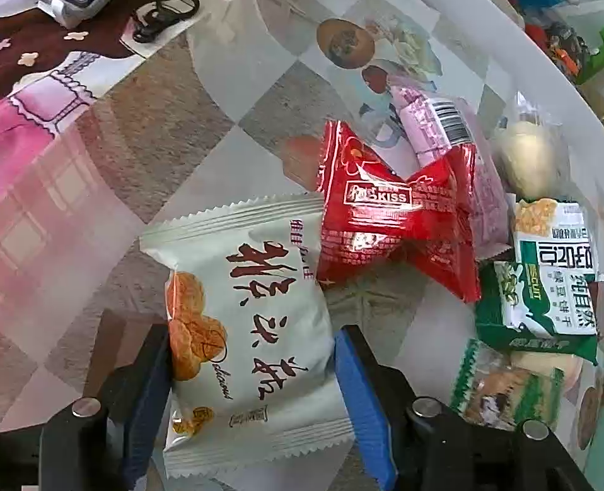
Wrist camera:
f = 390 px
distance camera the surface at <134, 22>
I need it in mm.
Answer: 173
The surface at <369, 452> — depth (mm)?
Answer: 82
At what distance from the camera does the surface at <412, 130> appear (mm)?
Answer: 196
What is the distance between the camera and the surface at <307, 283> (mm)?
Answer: 125
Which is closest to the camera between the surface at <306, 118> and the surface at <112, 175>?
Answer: surface at <112, 175>
